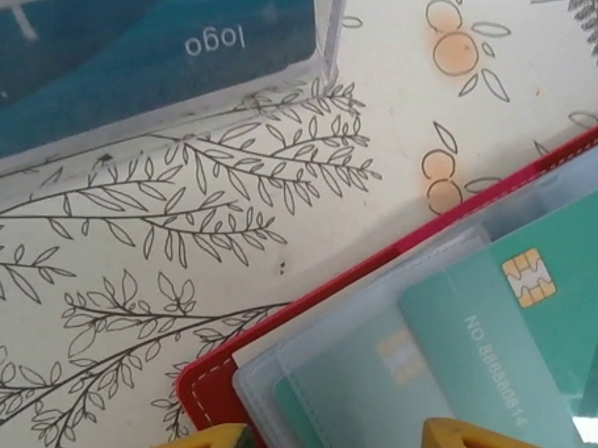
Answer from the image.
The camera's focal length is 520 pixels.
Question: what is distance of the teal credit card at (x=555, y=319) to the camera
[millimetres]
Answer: 108 millimetres

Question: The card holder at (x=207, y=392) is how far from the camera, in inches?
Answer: 4.2 inches

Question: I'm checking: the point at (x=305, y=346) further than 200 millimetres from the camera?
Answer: No

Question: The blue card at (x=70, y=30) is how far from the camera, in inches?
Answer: 3.4 inches

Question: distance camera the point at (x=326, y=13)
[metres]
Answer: 0.108 metres

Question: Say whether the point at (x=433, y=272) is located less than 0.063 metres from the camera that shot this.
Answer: No

